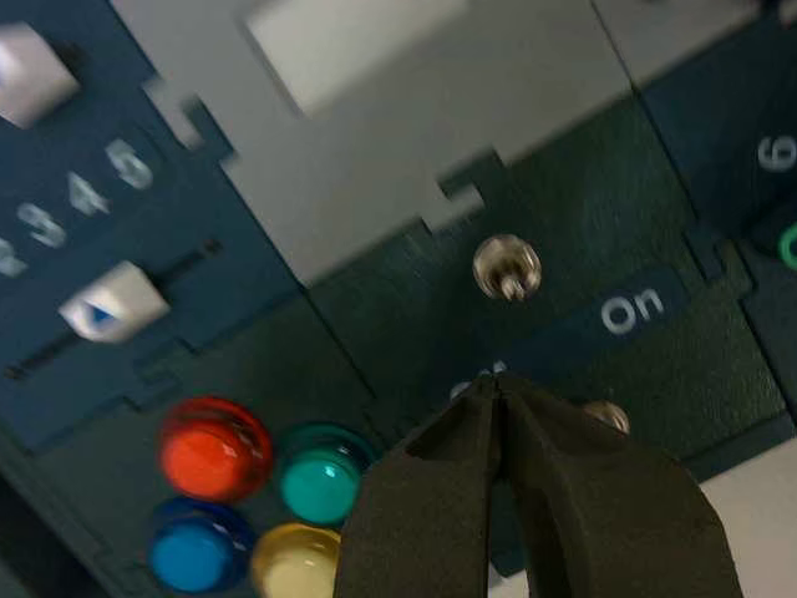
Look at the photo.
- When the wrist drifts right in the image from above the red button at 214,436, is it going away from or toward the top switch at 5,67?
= away from
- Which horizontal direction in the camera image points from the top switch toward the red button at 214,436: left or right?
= right
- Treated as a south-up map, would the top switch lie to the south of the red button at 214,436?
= yes
